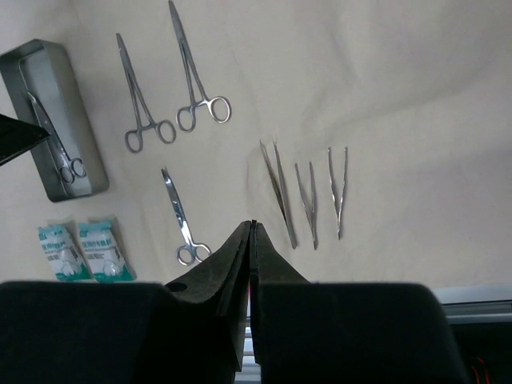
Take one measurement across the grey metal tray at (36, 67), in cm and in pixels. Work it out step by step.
True size ≈ 20.5 cm
Edge pixels: (26, 43), (84, 196)
Apparent size = sqrt((84 - 26)^2 + (196 - 43)^2) = 164 px
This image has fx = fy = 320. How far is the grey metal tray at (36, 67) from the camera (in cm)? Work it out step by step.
Distance from the camera = focal length * true size / apparent size = 320 * 20.5 / 164 = 40.0 cm
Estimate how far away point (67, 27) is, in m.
0.38
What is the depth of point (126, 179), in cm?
42.0
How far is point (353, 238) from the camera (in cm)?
34.7
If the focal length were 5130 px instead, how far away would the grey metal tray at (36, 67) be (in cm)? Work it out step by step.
Distance from the camera = focal length * true size / apparent size = 5130 * 20.5 / 164 = 641.2 cm
